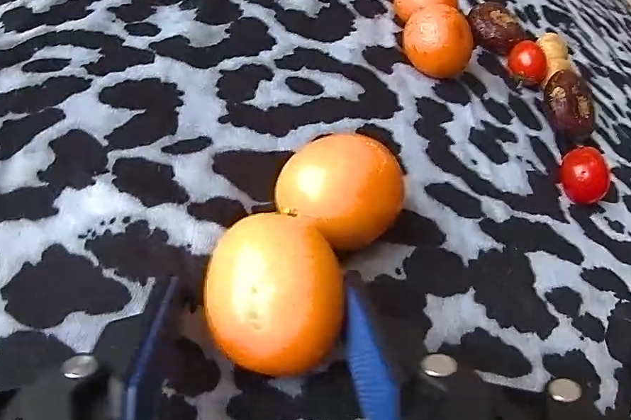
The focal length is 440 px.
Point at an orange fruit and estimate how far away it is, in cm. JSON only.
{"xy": [273, 277], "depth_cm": 10.4}
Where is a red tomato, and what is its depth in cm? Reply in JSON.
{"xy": [584, 174], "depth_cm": 17.2}
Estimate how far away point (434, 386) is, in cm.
6.8
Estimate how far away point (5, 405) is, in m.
0.065
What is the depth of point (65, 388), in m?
0.066
